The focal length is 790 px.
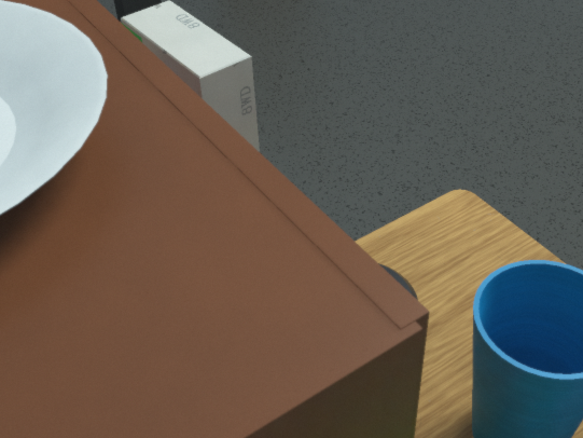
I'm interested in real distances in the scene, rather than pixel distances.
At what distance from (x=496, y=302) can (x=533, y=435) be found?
76 millimetres

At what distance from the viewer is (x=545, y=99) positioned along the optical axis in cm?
233.9

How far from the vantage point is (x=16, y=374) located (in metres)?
0.23

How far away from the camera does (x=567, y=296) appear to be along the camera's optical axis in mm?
448

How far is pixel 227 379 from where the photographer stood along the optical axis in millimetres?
225

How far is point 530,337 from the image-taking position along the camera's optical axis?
1.561 feet

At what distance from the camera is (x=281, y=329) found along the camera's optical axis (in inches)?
9.36

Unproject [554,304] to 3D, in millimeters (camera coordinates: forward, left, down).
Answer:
(456, -155, 50)

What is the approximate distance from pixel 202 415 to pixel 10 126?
0.15 metres

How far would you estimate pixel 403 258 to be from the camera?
0.61 meters

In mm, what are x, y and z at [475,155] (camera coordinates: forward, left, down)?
(2155, -510, -174)

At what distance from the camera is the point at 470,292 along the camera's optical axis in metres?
0.58

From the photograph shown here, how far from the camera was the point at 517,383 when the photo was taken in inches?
15.78

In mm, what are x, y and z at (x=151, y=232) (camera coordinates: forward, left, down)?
(271, 48, 5)
